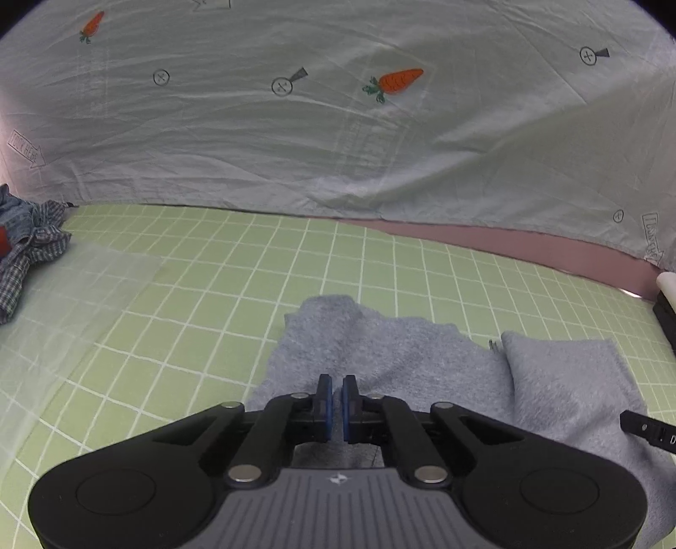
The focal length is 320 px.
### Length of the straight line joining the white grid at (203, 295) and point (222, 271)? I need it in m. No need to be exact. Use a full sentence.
The estimated distance from point (222, 271) to the white grid at (203, 295) is 0.04 meters.

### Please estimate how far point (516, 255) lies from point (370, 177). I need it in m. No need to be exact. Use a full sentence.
The direct distance between point (516, 255) and point (370, 177) works out to 0.25 meters.

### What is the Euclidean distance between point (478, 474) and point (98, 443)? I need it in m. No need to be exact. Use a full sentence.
Taking depth into account, point (478, 474) and point (98, 443) are 0.25 meters apart.

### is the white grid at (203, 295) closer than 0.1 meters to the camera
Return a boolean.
False

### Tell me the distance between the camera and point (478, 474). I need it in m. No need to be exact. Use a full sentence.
The camera's distance to point (478, 474) comes out to 0.06 meters.

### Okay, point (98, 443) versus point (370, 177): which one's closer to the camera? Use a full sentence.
Measured from the camera, the closer of point (98, 443) and point (370, 177) is point (98, 443).

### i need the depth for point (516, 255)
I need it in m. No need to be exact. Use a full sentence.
The depth of point (516, 255) is 0.43 meters.

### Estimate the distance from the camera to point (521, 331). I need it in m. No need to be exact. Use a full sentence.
Point (521, 331) has a depth from the camera of 0.31 meters.

